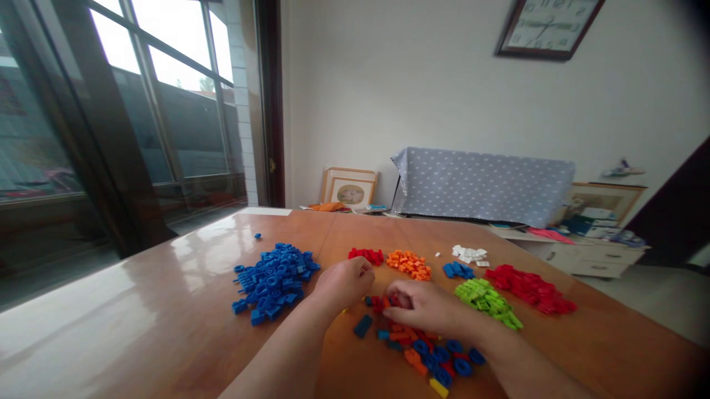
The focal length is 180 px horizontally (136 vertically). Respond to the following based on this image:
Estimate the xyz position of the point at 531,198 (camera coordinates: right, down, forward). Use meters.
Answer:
(1.507, -0.076, 1.529)

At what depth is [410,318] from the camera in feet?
0.829

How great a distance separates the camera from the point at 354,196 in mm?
1652

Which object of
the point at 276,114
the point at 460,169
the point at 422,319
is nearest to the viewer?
the point at 422,319

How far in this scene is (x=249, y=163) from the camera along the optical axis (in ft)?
4.586

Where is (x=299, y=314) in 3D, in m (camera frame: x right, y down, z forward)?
(-0.073, 0.188, 0.228)

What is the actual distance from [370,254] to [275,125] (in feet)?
4.273

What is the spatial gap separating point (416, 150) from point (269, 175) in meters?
1.153

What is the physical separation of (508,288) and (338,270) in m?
0.444

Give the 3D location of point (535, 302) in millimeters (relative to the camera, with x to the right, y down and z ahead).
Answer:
(402, 293, 399)

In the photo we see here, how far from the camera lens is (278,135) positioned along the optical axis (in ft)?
4.155

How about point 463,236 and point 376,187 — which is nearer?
point 463,236

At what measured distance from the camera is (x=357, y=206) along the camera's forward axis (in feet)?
5.349

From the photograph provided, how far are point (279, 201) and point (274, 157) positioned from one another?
50.8 cm

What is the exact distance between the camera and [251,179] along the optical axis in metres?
1.473

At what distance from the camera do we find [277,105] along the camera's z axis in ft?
3.900

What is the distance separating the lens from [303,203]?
1.808m

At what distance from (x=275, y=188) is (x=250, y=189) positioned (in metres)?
0.236

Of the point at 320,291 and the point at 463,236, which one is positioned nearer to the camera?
the point at 320,291

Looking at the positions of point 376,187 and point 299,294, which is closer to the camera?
point 299,294

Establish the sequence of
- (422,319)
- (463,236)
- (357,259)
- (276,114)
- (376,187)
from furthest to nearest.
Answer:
1. (376,187)
2. (276,114)
3. (463,236)
4. (357,259)
5. (422,319)

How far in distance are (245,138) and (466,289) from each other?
65.31 inches

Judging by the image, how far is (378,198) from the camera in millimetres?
1637
